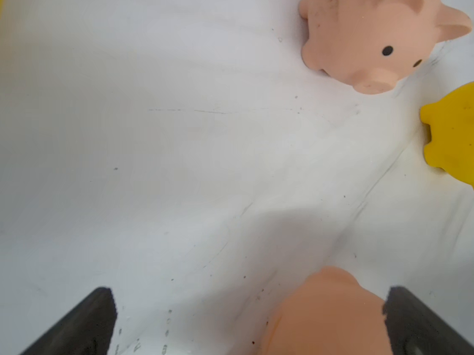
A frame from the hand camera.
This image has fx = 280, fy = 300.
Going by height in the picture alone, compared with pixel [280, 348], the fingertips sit higher.
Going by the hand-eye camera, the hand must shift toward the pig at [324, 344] down.
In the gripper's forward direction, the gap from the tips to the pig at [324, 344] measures 25 millimeters.
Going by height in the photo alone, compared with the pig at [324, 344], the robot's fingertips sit higher.
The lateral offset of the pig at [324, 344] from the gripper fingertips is 38 millimeters right.
